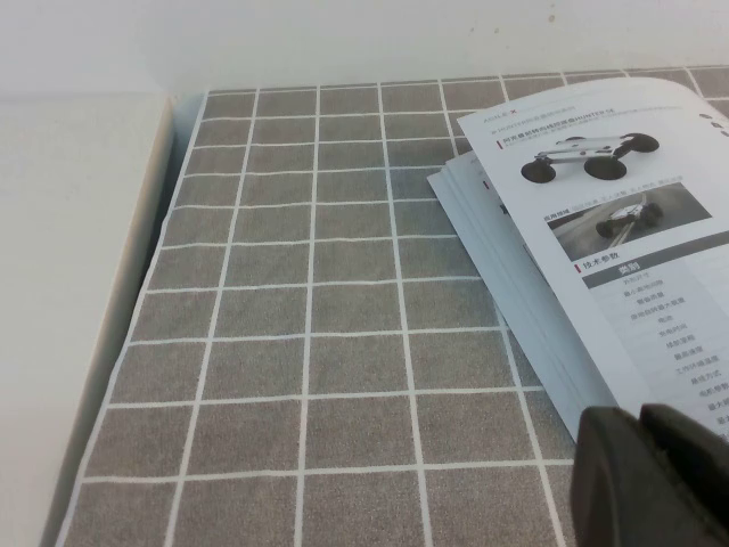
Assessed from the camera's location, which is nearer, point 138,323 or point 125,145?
point 138,323

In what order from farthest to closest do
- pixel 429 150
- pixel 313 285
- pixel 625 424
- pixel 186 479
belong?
pixel 429 150
pixel 313 285
pixel 186 479
pixel 625 424

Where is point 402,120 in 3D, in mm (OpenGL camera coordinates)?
(34, 131, -553)

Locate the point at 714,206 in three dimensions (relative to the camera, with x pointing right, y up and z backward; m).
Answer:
(0.188, 0.040, -0.367)

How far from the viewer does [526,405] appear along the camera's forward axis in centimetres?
32.5

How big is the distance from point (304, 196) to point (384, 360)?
165 mm

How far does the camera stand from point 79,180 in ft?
1.621

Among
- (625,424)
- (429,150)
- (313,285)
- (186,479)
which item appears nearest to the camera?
(625,424)

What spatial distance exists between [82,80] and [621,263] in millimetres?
472

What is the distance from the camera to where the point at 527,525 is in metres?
0.277

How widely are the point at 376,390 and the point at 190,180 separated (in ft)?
0.780

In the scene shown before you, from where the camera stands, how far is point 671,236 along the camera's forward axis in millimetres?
356

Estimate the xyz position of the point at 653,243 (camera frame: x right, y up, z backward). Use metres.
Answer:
(0.150, 0.020, -0.354)

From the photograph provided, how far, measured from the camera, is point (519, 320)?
366 mm

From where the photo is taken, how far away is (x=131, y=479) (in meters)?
0.300

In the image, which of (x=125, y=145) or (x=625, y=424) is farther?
(x=125, y=145)

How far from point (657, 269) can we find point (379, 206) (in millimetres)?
183

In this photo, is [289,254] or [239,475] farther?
[289,254]

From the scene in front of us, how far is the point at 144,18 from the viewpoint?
0.559m

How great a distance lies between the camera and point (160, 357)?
35.5 centimetres

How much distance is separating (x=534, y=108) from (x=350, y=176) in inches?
5.24

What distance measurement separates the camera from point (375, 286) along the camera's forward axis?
1.297 ft

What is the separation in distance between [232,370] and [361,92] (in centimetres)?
33.0
